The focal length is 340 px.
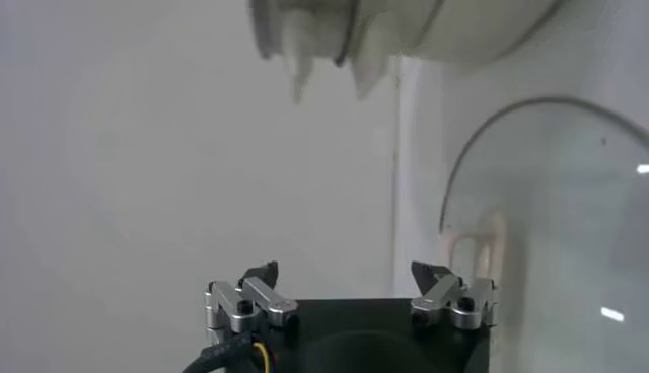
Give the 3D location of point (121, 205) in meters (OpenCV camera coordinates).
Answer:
(-0.349, 0.023, 0.570)

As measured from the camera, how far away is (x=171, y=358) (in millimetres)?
594

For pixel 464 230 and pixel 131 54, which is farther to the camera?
pixel 131 54

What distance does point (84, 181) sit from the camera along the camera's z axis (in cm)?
56.0

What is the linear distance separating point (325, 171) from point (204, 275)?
284 millimetres

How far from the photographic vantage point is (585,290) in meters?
0.23

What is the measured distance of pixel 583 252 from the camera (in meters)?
0.23

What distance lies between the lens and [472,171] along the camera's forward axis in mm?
363

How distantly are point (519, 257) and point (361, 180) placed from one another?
35.7 cm

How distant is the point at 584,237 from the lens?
0.23 metres

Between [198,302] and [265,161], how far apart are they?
0.28 m

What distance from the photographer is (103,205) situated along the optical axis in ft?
1.86

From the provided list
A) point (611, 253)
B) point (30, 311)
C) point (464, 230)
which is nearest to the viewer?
point (611, 253)

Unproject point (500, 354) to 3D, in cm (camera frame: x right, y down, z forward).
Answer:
(16.4, 15.1, 31.0)

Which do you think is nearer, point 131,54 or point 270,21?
point 270,21

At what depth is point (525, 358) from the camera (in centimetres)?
27.8

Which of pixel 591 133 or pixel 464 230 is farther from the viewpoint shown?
pixel 464 230

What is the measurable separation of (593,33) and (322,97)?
0.43 metres

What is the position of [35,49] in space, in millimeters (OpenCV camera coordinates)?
(-472, -233, 542)

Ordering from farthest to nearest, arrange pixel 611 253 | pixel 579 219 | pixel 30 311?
pixel 30 311
pixel 579 219
pixel 611 253

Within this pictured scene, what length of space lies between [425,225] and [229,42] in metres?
0.45

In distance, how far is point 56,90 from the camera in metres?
0.55

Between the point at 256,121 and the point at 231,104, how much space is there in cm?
5.0
